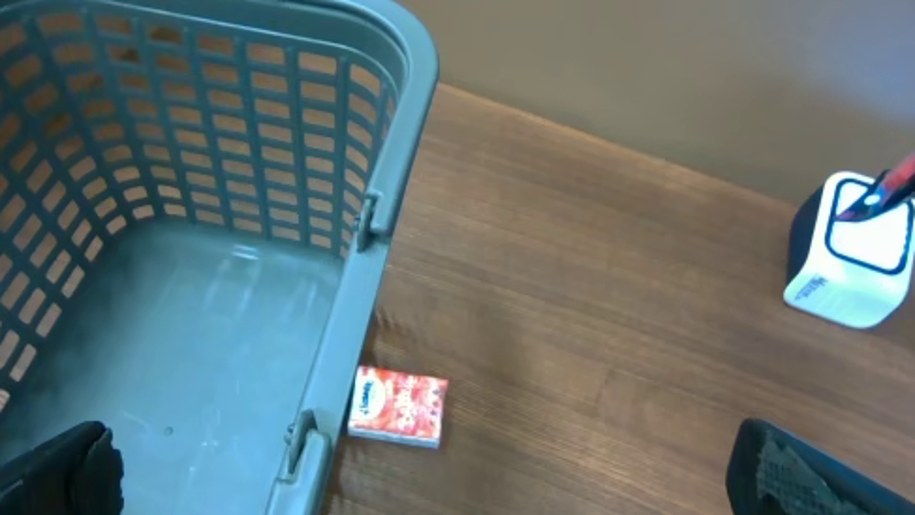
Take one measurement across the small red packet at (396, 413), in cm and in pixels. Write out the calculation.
Actual size ≈ 5.2 cm
Endpoints: (392, 439), (403, 373)
Size in the image = sqrt((403 - 392)^2 + (439 - 373)^2) = 67 px
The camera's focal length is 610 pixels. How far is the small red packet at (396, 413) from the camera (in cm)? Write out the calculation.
Depth = focal length * actual size / size in the image = 610 * 5.2 / 67 = 47.3 cm
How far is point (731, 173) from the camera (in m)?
0.69
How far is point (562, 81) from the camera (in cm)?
69.0
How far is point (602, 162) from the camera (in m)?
0.69
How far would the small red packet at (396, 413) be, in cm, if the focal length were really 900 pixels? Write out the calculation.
Depth = focal length * actual size / size in the image = 900 * 5.2 / 67 = 69.9 cm
